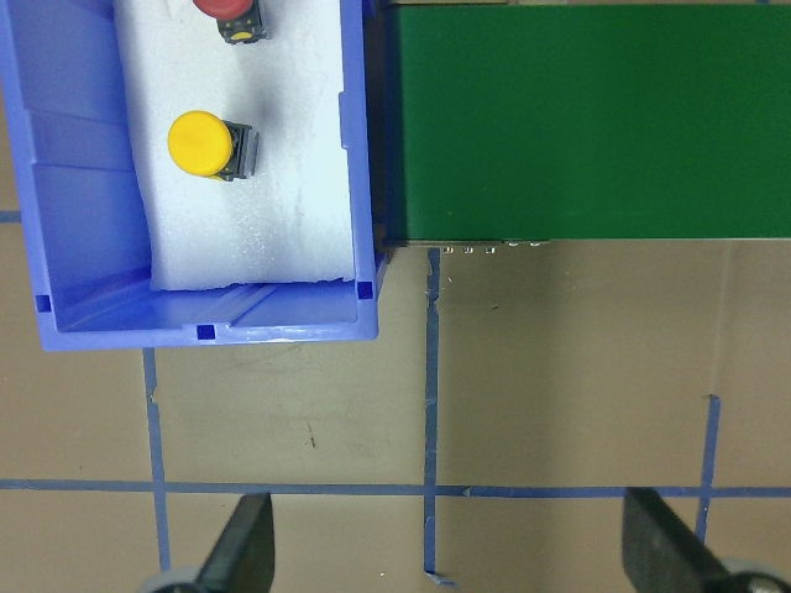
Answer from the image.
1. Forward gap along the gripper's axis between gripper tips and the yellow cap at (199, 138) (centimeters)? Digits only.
19.9
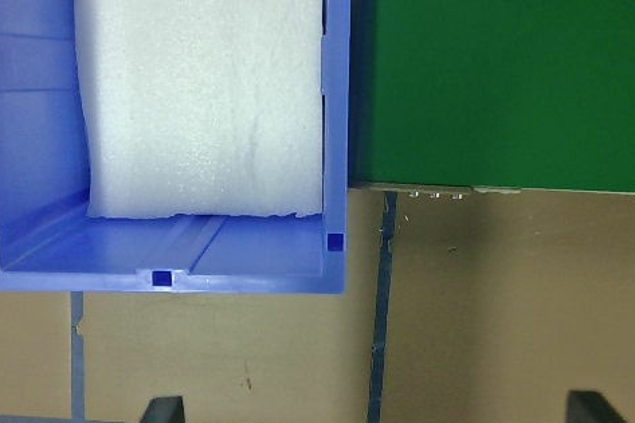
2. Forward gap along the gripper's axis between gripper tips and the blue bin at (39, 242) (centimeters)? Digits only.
22.1
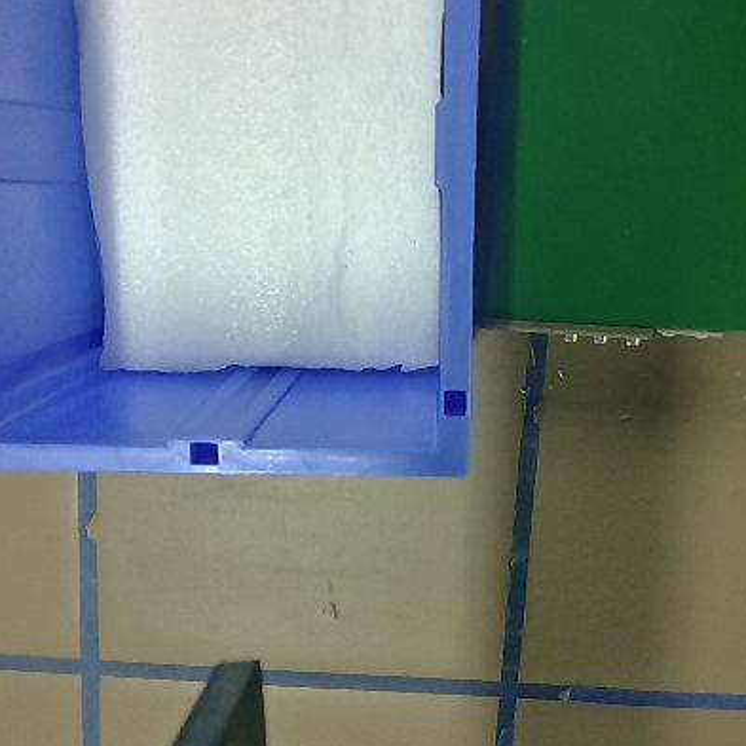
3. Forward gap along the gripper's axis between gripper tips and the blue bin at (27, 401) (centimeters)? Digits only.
21.5
